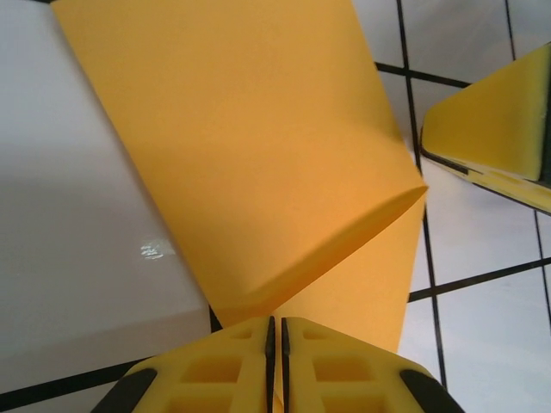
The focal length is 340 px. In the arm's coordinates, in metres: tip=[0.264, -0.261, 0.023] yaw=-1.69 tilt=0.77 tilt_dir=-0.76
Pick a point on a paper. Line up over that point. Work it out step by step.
Paper: at (250, 145)
Where the gripper would land: (252, 322)
Offset right in the picture ~ -0.003 m
Offset up in the picture ~ 0.057 m
Picture right, in the arm's axes = (cos(yaw), sin(yaw)) = (cos(-1.69), sin(-1.69)) = (-0.119, -0.993)
Picture up, in the arm's axes = (-sin(yaw), cos(yaw)) = (0.993, -0.119)
Move = offset right * picture right + offset up * picture up = -0.003 * (-0.119, -0.993) + 0.057 * (0.993, -0.119) = (0.057, -0.004) m
Goal = tip + move = (0.264, -0.261) + (0.057, -0.004) = (0.321, -0.265) m
Length of the move = sqrt(0.057**2 + (-0.004)**2) = 0.057 m
Lined up to begin with (within 0.02 m)? 0.057 >= 0.02, so no
